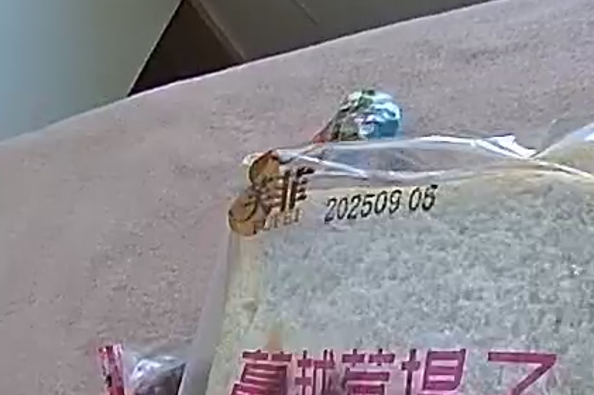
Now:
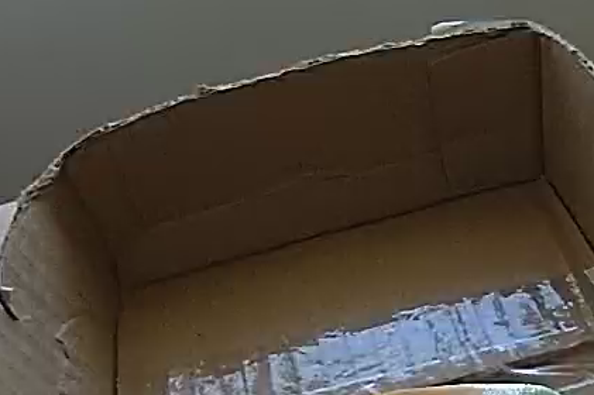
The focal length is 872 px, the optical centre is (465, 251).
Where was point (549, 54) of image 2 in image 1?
out of view
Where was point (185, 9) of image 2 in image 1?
out of view
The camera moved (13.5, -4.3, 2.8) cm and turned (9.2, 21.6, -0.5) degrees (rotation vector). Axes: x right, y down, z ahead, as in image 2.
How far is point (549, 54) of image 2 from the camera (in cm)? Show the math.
Same point in image 1: out of view, so can't triangulate
Depth ≈ 25.8 cm
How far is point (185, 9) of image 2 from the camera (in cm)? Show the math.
Same point in image 1: out of view, so can't triangulate
Depth ≈ 68.9 cm
